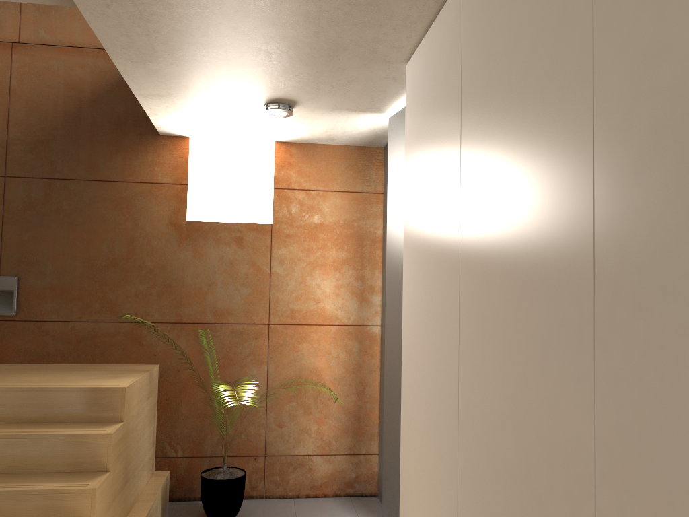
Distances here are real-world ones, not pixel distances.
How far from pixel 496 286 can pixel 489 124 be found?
1.54ft

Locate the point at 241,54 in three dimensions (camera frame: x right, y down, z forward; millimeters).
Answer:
(-476, -939, 2753)

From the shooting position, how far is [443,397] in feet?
6.85

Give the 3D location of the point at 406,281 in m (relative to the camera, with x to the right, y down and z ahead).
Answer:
(0.28, 0.10, 2.68)

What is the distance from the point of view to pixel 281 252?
4269 mm

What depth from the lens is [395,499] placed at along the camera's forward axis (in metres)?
3.28

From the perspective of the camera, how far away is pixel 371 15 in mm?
2341

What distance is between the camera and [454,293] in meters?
2.00

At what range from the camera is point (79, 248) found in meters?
4.08

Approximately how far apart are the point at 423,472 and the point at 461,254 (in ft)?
3.03

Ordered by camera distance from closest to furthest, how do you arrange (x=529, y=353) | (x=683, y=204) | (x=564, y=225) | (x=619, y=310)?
(x=683, y=204) → (x=619, y=310) → (x=564, y=225) → (x=529, y=353)

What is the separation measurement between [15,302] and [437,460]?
10.4 ft

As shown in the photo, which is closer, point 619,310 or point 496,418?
point 619,310

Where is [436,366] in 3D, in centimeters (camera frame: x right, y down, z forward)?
(34, 39, 218)

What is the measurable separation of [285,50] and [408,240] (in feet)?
3.35

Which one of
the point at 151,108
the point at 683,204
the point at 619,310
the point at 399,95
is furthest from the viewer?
the point at 151,108

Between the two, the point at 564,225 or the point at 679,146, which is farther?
the point at 564,225

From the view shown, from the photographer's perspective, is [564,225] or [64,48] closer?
[564,225]

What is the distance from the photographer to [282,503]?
160 inches

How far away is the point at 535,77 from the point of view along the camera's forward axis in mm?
1434

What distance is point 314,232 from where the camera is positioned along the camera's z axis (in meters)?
4.31

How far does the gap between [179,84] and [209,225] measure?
1.26 metres

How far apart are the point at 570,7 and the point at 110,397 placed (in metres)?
2.80
